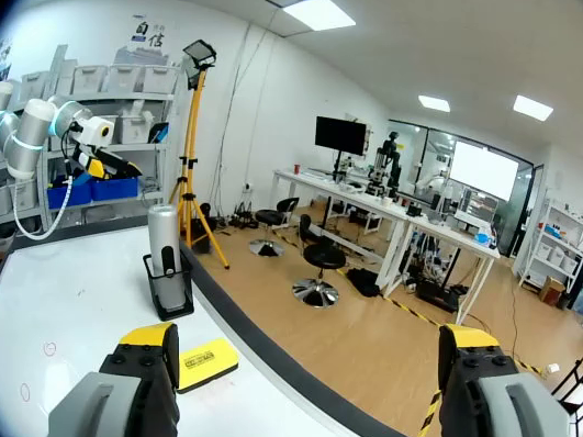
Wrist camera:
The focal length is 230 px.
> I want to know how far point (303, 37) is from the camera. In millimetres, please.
2623 millimetres or so.
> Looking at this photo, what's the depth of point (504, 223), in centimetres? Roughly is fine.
Somewhere near 358 centimetres.
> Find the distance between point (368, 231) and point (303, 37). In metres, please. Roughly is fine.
That's roughly 3.14 metres.
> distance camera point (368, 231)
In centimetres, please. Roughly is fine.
Close to 344 centimetres.
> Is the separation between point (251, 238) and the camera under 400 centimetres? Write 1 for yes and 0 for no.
1
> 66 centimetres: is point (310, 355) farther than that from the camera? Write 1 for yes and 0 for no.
1
